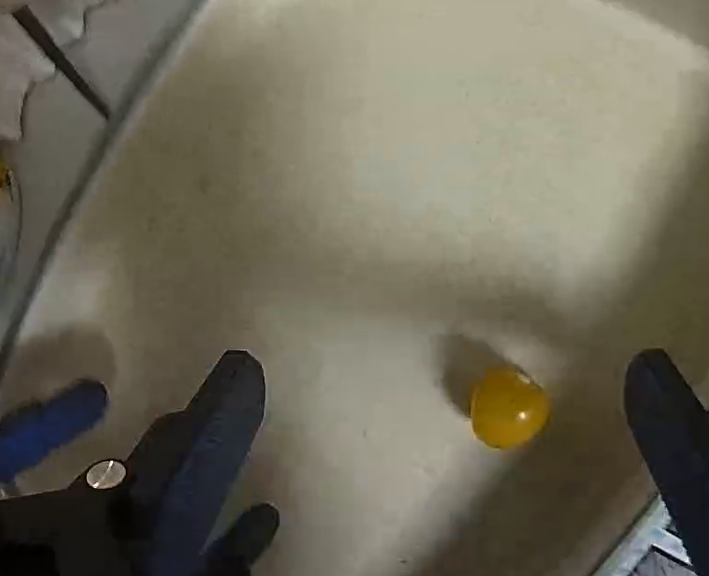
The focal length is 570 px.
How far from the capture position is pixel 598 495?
135mm

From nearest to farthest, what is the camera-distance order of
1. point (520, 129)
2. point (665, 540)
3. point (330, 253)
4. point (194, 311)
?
1. point (665, 540)
2. point (520, 129)
3. point (330, 253)
4. point (194, 311)

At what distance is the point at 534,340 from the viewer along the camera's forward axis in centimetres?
14.8

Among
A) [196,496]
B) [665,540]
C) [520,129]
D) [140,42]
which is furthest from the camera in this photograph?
[140,42]

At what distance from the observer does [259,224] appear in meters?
0.192

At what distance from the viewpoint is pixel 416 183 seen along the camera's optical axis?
169mm

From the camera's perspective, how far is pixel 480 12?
167mm

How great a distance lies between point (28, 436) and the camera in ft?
0.540

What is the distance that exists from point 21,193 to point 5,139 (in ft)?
0.784

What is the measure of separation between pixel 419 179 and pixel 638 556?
0.129m

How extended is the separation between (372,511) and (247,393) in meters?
0.080

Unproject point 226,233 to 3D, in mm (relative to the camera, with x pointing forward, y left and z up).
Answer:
(198, 46, 18)

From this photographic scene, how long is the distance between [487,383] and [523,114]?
7.9 cm

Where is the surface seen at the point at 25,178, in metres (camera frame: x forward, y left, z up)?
(1.258, 0.858, 0.244)

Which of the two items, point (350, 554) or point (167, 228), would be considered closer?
point (350, 554)

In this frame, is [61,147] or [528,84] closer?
[528,84]

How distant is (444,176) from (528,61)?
4.5 cm

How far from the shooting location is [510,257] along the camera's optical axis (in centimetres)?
15.3

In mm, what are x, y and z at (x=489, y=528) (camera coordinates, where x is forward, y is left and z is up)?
(147, -36, -69)

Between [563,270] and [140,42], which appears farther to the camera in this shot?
[140,42]

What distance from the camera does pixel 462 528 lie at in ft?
0.493

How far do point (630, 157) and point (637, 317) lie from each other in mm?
45

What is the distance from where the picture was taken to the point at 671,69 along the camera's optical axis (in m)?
0.138
